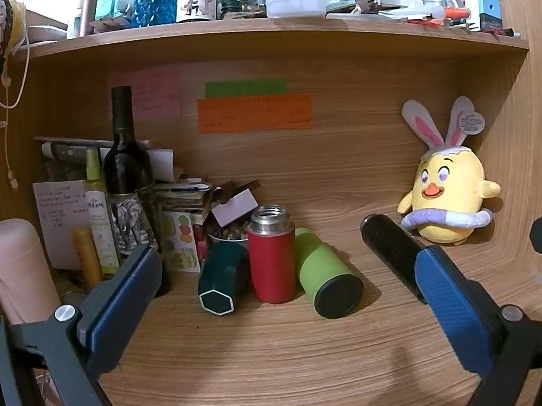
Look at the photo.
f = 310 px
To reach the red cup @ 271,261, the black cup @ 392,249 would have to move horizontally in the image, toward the left.
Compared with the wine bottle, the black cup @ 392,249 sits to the right in the photo.
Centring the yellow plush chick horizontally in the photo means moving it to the left.
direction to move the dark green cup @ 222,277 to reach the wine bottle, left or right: left
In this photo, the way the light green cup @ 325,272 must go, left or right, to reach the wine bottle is left.
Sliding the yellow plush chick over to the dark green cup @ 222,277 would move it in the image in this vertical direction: down.
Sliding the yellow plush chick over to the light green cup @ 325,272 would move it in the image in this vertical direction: down.
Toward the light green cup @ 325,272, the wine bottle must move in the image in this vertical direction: down.
